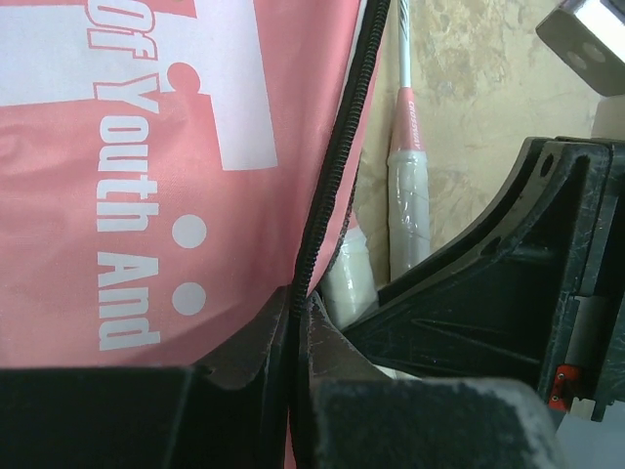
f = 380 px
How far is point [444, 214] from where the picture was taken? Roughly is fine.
29 cm.

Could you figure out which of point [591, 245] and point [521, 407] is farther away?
Point [591, 245].

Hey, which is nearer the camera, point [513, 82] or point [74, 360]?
Point [74, 360].

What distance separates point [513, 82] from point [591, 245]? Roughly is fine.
31 cm.

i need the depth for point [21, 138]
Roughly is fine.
13 cm.

